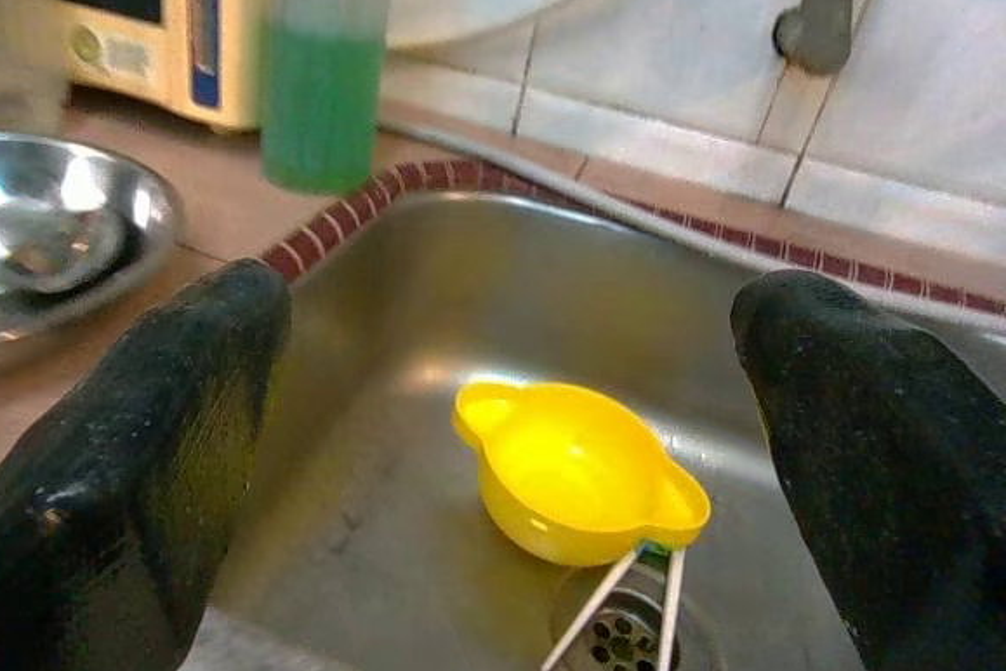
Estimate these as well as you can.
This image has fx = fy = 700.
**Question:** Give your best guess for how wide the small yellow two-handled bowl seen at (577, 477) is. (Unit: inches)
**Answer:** I'd say 4.5 in.

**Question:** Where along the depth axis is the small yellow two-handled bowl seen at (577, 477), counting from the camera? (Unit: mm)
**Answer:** Estimated at 377 mm.

